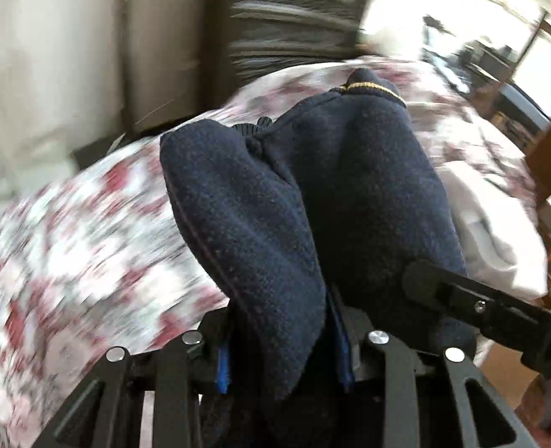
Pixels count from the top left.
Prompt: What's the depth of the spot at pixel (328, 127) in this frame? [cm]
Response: 14.3 cm, roughly.

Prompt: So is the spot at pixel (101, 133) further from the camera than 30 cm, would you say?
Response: Yes.

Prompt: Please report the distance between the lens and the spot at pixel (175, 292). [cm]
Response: It's roughly 33.8 cm from the lens.

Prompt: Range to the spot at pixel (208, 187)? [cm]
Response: 9.5 cm or so.

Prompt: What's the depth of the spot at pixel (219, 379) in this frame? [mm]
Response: Maybe 69 mm.

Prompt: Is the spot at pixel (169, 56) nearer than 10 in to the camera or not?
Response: No.

